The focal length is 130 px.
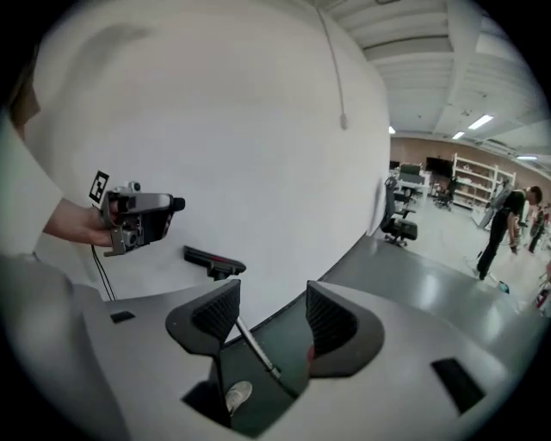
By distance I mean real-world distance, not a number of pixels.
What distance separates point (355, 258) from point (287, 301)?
0.990 meters

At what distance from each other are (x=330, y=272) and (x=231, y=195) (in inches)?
49.01

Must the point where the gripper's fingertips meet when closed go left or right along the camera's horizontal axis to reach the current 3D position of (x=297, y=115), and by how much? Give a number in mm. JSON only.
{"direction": "right", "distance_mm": 103}

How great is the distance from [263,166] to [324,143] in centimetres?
44.9

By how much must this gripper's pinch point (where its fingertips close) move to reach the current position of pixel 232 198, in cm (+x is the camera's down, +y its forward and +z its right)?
(-12.8, 37.5, -16.4)

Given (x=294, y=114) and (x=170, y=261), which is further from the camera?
(x=294, y=114)

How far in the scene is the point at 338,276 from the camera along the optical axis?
3.991 feet

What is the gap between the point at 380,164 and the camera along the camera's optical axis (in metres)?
1.496

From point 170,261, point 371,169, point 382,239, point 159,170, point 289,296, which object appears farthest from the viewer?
point 382,239

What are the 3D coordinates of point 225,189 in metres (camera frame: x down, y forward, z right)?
(-0.106, 0.451, -0.191)

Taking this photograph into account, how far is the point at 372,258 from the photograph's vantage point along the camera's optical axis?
1.326 metres

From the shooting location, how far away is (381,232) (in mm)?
2128

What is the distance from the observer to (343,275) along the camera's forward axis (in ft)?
4.016

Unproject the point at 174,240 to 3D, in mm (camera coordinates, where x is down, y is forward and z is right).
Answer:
(79, 383, -361)

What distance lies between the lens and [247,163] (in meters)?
0.471

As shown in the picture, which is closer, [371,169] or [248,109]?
[248,109]

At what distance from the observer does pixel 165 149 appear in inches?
11.66

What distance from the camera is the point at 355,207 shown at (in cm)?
121.8

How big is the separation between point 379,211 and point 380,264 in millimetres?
1224

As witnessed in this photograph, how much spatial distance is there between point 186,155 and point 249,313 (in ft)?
2.909

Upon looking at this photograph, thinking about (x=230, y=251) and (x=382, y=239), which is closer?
(x=230, y=251)

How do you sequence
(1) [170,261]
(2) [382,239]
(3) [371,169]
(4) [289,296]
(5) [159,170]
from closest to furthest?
1. (5) [159,170]
2. (1) [170,261]
3. (4) [289,296]
4. (3) [371,169]
5. (2) [382,239]

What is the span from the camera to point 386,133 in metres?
1.501

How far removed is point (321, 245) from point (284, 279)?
0.394 meters

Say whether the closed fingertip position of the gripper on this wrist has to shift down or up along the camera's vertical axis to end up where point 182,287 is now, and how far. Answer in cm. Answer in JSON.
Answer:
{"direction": "down", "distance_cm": 23.2}

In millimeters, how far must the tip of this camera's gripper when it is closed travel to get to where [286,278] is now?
810

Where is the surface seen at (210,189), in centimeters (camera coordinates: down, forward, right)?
(-9.8, 42.0, -23.3)
